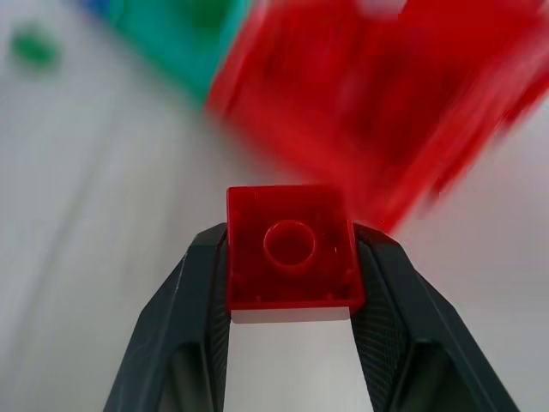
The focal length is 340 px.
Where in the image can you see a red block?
(292,258)

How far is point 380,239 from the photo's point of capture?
0.260ft

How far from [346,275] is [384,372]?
2.0cm

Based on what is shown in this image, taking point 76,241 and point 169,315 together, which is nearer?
point 169,315

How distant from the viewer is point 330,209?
0.086 m

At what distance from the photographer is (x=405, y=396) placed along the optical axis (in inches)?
2.44

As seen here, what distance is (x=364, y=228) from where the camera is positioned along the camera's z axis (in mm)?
85

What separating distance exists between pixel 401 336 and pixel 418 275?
0.046 feet

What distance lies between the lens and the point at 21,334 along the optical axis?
0.151 metres

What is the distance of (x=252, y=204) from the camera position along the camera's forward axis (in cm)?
8.8

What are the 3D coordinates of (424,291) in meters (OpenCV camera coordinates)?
(0.029, 0.016, 0.064)

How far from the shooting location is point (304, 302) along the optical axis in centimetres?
7.3

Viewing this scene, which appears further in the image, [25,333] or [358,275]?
[25,333]

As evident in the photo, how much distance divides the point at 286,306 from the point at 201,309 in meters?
0.021

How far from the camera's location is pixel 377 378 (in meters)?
0.069

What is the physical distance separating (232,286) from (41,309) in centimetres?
13.3

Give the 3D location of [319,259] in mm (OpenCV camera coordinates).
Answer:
(11, 13, 80)

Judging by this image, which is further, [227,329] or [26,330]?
[26,330]
